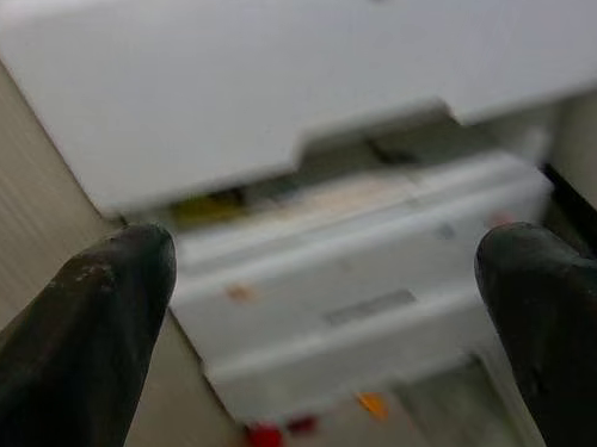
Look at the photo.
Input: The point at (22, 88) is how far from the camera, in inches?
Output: Roughly 10.1 inches
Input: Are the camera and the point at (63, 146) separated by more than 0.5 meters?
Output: No
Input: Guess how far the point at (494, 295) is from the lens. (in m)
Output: Roughly 0.093 meters
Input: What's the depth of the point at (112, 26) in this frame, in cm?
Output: Roughly 24.5 centimeters
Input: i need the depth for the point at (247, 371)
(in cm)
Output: Roughly 53.6 centimeters
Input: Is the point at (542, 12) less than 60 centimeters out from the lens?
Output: Yes
